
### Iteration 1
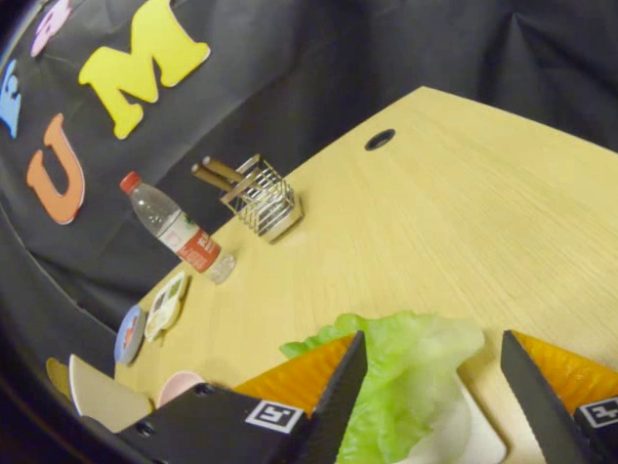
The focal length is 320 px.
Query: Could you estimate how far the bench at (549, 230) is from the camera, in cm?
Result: 17.5 cm
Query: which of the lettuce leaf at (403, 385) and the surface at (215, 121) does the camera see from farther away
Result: the surface at (215, 121)
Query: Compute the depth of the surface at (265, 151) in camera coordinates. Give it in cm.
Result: 77.5 cm
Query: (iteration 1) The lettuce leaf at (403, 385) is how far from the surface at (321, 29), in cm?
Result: 78.7 cm

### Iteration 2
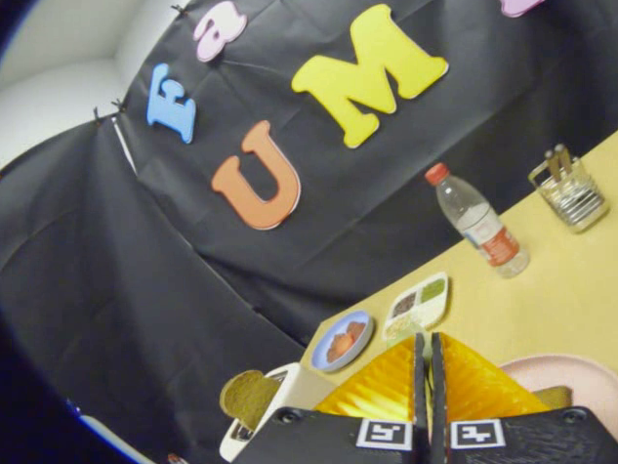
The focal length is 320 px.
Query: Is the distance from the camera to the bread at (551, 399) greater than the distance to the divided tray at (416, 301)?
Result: no
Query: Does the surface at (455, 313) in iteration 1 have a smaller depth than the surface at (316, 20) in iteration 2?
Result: yes
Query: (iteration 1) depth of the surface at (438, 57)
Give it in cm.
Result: 63.0 cm

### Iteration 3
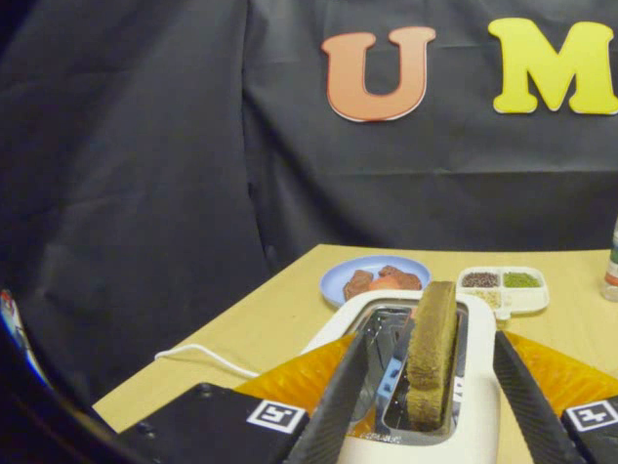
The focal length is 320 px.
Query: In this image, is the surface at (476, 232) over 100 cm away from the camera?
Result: no
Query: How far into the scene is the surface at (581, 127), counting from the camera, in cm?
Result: 51.1 cm
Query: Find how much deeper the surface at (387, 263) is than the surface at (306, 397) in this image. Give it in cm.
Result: 54.0 cm

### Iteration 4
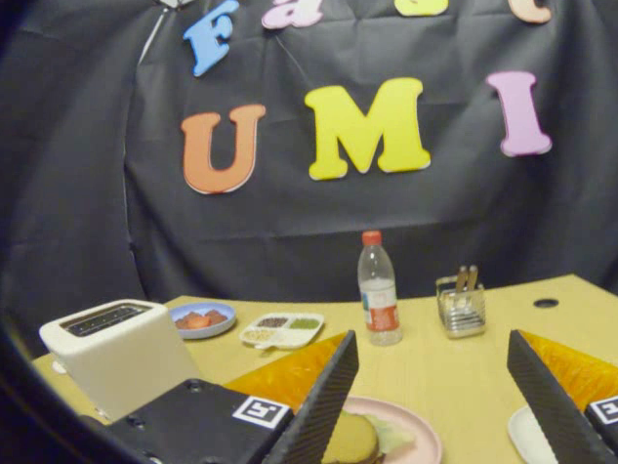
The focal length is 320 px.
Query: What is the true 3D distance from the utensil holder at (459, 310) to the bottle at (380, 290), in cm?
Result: 14.3 cm
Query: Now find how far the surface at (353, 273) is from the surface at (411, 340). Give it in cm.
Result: 39.6 cm
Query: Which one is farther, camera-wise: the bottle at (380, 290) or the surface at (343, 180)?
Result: the surface at (343, 180)
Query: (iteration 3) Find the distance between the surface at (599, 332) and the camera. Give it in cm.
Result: 27.7 cm
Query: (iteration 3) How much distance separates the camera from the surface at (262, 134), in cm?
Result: 86.8 cm
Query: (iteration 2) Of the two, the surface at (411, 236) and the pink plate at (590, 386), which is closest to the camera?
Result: the pink plate at (590, 386)
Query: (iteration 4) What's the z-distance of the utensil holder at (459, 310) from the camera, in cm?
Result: 47.9 cm
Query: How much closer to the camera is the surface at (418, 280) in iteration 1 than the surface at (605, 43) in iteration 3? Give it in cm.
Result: 14.6 cm
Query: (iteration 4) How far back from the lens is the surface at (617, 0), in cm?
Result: 34.9 cm
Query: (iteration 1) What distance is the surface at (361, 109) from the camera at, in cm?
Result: 72.6 cm
